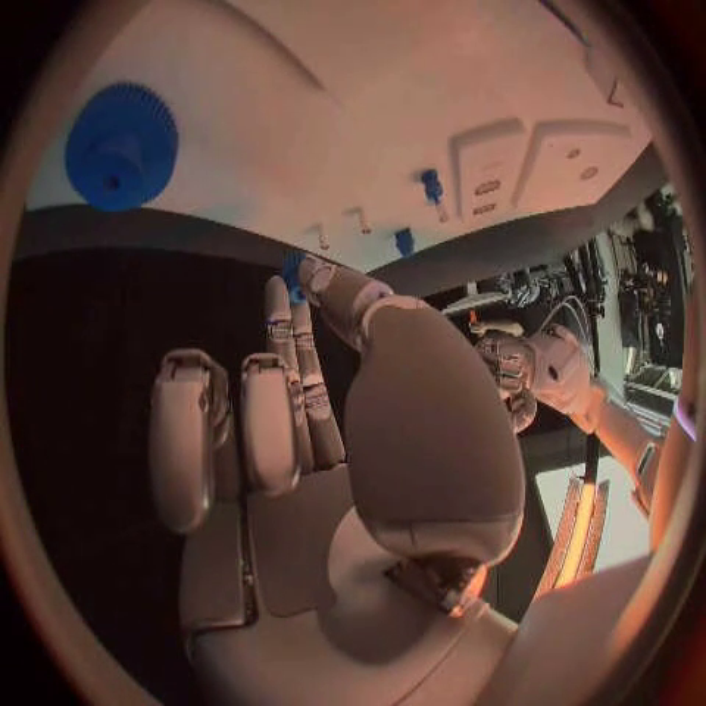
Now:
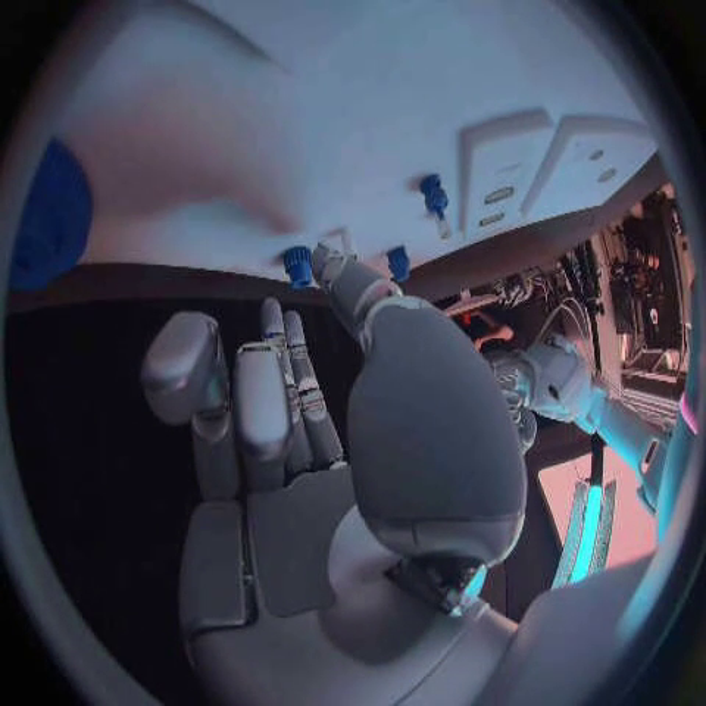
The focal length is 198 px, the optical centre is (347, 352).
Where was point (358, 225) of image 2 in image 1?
[371, 206]
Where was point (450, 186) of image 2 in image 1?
[446, 179]
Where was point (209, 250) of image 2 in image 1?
[252, 215]
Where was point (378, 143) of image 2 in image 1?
[388, 145]
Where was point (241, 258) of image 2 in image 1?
[276, 225]
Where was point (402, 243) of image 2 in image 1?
[408, 225]
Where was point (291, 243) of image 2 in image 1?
[317, 220]
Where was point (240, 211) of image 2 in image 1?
[283, 185]
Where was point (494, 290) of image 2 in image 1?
[501, 288]
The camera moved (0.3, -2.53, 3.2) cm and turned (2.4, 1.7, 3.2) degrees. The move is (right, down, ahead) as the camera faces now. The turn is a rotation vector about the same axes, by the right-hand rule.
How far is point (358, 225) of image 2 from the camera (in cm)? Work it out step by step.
Match in image 1: (371, 206)
Lens distortion: too large to triangulate
Depth by eye ≈ 13.0 cm
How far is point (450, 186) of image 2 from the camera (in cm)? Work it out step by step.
Match in image 1: (446, 179)
Lens distortion: too large to triangulate
Depth by eye ≈ 10.1 cm
